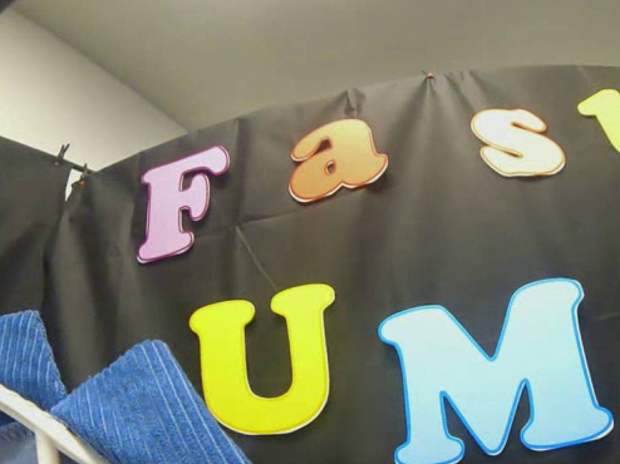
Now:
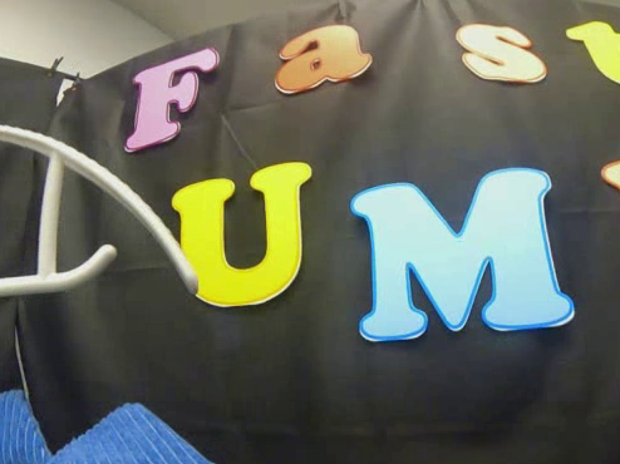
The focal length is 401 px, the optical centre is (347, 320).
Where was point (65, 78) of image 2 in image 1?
[73, 168]
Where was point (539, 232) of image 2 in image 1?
[574, 348]
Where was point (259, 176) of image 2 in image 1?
[279, 299]
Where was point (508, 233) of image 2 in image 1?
[544, 352]
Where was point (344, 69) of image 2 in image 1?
[360, 173]
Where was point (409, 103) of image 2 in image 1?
[430, 209]
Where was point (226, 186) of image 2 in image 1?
[246, 308]
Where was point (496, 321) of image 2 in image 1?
[535, 442]
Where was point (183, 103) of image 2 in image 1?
[195, 210]
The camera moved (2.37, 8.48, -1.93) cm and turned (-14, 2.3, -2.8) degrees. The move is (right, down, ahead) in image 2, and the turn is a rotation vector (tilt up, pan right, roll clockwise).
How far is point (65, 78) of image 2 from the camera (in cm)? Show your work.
Match in image 1: (73, 168)
Lens distortion: too large to triangulate
Depth ≈ 93.4 cm
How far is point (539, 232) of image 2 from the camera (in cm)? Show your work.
Match in image 1: (574, 348)
Lens distortion: too large to triangulate
Depth ≈ 60.3 cm
